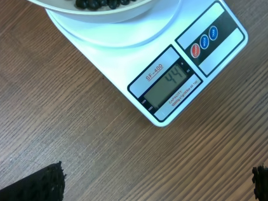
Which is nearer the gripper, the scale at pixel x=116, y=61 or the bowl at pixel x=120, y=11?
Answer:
the bowl
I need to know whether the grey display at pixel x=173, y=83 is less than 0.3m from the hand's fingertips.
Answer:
yes
